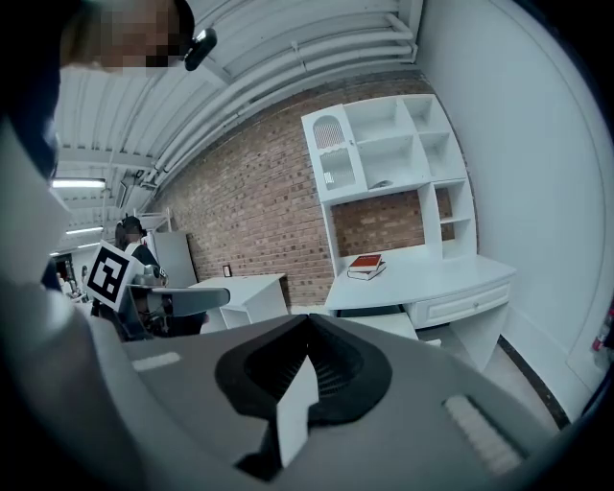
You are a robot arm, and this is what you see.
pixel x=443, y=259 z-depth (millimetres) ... 736
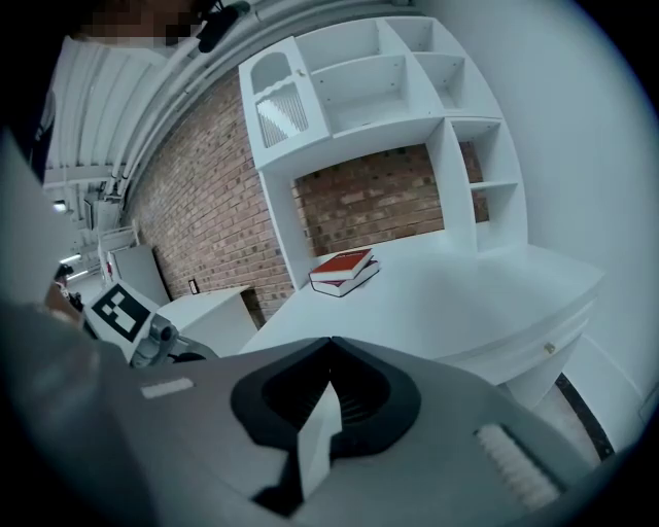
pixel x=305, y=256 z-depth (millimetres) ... 756
